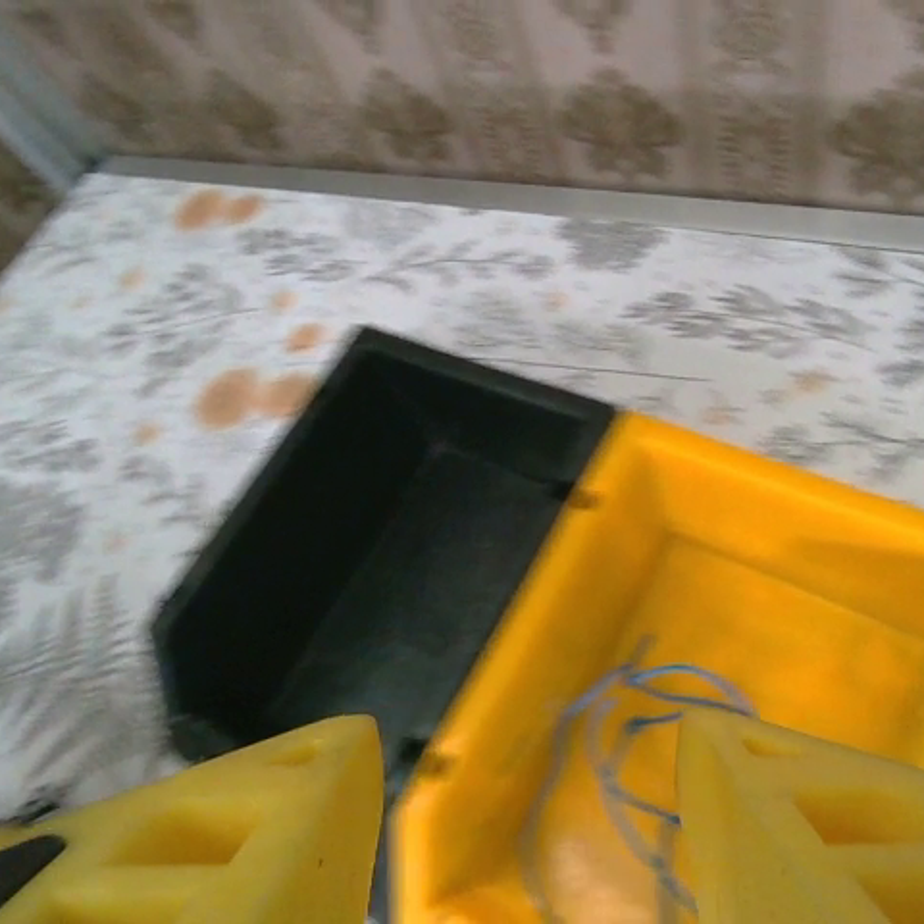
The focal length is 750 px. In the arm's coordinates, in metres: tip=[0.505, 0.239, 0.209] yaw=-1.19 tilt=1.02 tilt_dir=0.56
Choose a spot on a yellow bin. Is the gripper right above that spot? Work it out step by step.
Yellow bin: at (822, 568)
Spot straight below the gripper: (692, 853)
Gap right in the picture ≈ 0.056 m
Gap up in the picture ≈ 0.079 m
Picture right, in the arm's axes = (cos(yaw), sin(yaw)) = (cos(-1.19), sin(-1.19)) = (0.372, -0.928)
Picture up, in the arm's axes = (-sin(yaw), cos(yaw)) = (0.928, 0.372)
Move = gap right × picture right + gap up × picture up = 0.056 × (0.372, -0.928) + 0.079 × (0.928, 0.372) = (0.094, -0.023) m
Target = tip + move = (0.505, 0.239) + (0.094, -0.023) = (0.599, 0.216) m
Length of the move = √(0.094² + (-0.023)²) = 0.097 m
Lined up (within 0.02 m)? 0.097 ≥ 0.02, so no
